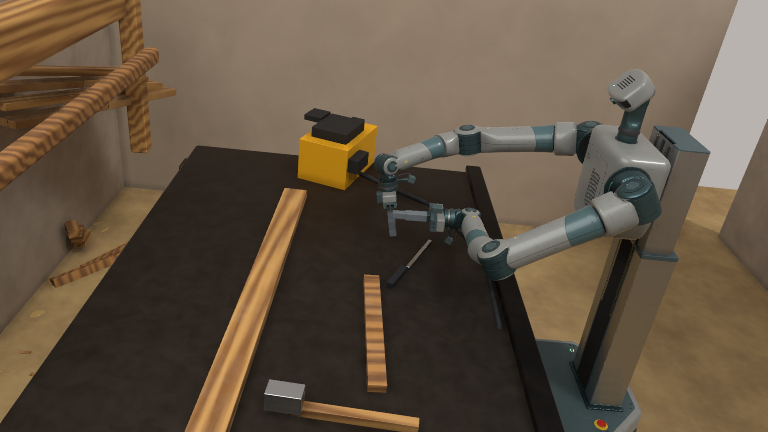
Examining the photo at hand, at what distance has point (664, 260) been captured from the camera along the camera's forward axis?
200.7 cm

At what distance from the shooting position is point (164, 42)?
353.2 centimetres

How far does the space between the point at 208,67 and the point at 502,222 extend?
2.062 metres

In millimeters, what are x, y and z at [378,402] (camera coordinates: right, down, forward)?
(-14, 473, 1581)

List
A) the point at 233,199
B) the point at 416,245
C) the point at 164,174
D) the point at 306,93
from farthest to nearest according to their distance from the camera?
the point at 164,174 → the point at 306,93 → the point at 233,199 → the point at 416,245

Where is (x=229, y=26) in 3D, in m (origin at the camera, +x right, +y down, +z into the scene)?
(-0.865, -1.061, 3.488)

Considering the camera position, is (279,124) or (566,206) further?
(566,206)

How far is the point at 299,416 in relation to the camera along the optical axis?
1511 millimetres

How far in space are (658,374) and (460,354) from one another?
1.610 m

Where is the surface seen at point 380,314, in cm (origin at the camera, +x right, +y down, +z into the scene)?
(-1.0, 29.4, 185.6)

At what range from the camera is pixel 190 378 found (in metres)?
1.585

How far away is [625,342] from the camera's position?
217.2cm

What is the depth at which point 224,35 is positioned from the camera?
3512 mm

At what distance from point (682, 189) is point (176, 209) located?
173.7cm

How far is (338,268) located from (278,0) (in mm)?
1946

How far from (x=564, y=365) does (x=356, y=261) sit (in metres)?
1.007

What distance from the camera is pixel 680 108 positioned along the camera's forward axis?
3.705 metres

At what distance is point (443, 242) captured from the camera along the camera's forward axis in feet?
7.606

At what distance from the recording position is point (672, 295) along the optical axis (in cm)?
353.9

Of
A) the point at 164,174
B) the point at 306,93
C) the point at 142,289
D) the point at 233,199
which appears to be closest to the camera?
the point at 142,289

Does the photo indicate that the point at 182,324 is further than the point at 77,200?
No

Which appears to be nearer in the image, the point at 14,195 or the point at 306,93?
the point at 14,195

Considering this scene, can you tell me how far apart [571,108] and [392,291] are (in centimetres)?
220.1
